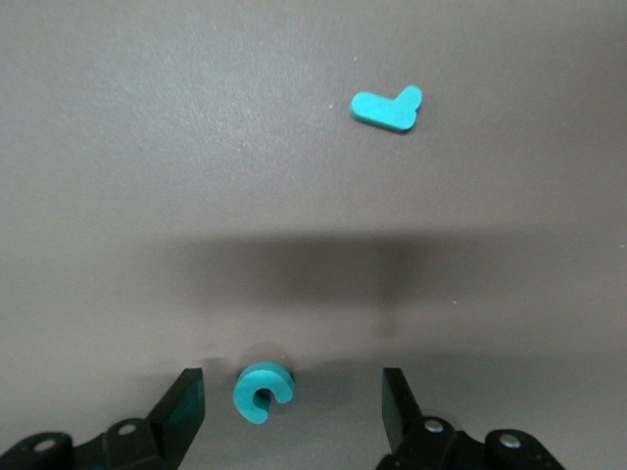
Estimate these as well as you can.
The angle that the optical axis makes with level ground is 81°.
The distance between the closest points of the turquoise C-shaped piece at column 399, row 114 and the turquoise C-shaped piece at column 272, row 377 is 10.6 centimeters.
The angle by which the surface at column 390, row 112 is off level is 1°.
